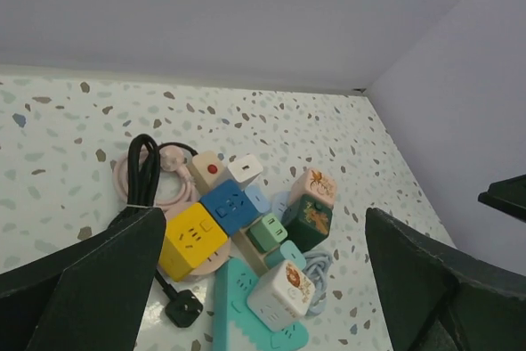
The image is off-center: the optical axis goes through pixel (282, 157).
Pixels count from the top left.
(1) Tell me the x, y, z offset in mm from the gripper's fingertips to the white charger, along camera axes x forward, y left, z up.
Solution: (334, 42, 8)
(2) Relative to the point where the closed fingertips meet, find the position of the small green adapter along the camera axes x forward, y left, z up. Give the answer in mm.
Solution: (313, 9, -72)
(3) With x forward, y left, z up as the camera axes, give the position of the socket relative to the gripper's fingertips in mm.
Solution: (367, 104, 2)
